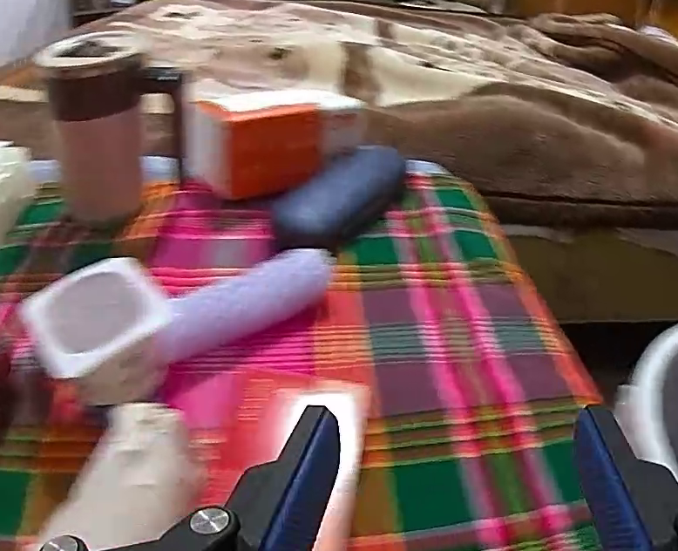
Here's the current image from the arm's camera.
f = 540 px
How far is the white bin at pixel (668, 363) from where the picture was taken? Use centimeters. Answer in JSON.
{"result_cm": 28.5}
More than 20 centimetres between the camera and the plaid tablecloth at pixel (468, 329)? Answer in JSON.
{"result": true}
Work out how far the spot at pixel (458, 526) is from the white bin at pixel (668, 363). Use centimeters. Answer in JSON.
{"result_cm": 18.2}
